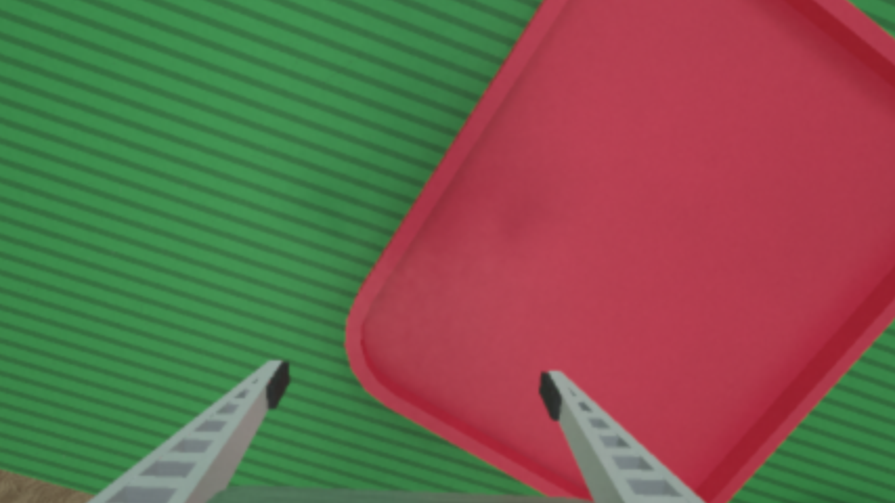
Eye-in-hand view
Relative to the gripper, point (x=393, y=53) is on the left.
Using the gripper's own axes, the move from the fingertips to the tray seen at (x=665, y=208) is 12.0cm right, 4.0cm up and 9.4cm forward.
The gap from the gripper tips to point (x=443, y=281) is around 9.3cm.
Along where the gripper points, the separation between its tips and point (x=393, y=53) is 9.3cm.
